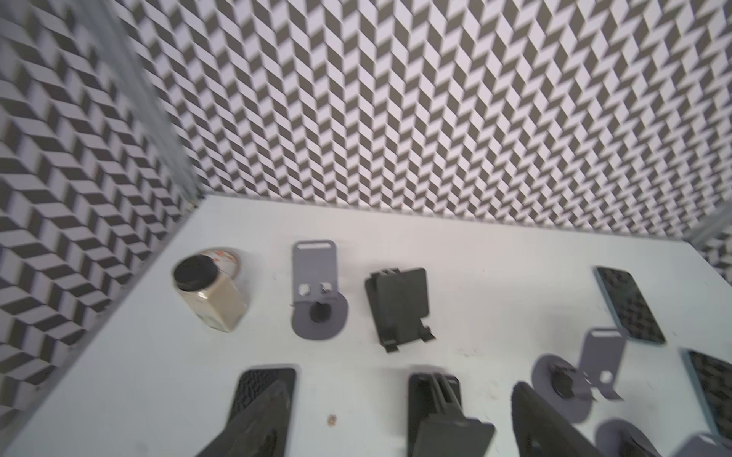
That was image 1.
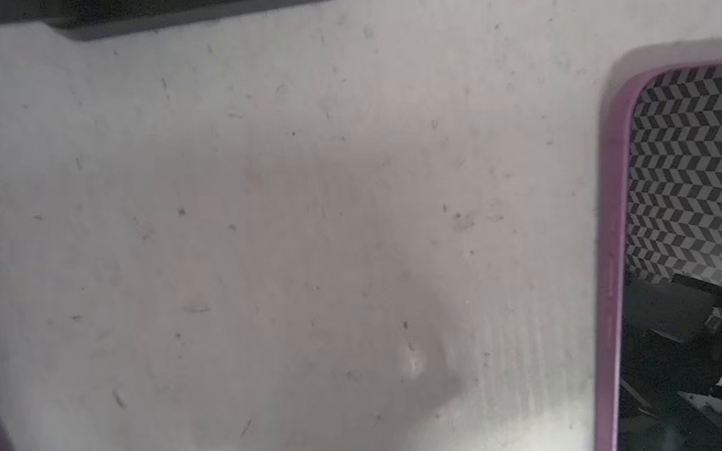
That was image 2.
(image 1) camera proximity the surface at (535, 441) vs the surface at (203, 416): the surface at (535, 441)
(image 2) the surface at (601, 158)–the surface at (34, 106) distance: 14.0 cm
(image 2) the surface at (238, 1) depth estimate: 9.8 cm
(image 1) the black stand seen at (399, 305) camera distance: 34.2 cm
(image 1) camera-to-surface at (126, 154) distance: 42.4 cm
